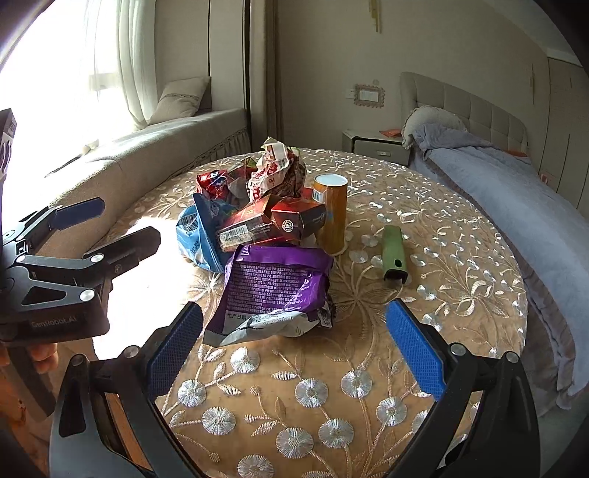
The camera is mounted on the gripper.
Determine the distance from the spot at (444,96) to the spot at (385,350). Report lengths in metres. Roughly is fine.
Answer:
2.20 m
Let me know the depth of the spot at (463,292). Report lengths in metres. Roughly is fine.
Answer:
0.21 m
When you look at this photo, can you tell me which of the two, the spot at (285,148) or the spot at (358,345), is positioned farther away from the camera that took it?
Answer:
The spot at (285,148)
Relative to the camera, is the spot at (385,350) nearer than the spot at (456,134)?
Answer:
Yes
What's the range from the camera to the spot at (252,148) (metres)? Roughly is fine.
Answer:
1.42 m
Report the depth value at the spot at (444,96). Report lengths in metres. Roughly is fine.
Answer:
1.35 m
